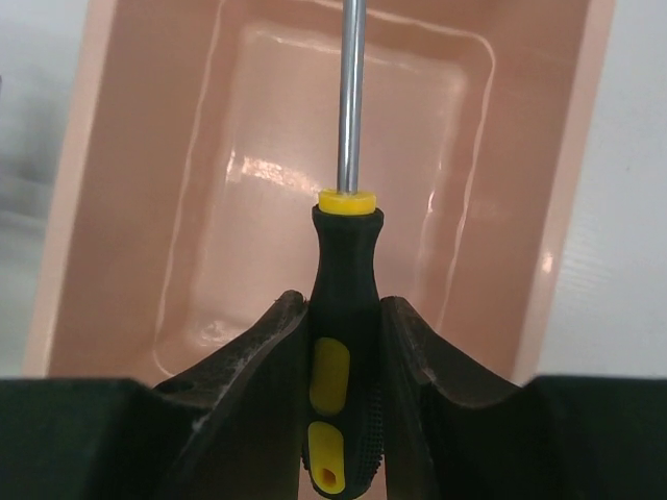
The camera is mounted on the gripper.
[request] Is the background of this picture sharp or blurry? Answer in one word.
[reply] Blurry
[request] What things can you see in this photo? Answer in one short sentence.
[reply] A screwdriver held by two dark gripper fingers above a pink bin on a pale surface.
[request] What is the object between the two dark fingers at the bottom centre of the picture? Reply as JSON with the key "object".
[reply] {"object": "screwdriver"}
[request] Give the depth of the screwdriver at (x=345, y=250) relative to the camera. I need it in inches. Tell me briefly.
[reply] 4.9 inches, roughly.
